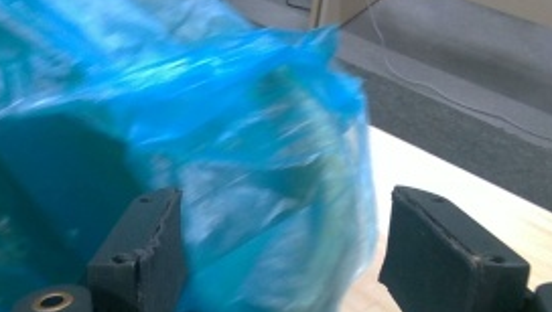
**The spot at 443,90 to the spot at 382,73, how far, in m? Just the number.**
0.23

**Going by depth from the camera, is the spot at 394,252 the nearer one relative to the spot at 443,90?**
Yes.

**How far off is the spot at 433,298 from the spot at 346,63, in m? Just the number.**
1.73

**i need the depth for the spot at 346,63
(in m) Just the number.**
1.75

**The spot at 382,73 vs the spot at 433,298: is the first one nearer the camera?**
No.

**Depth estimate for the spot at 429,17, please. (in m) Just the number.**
2.07

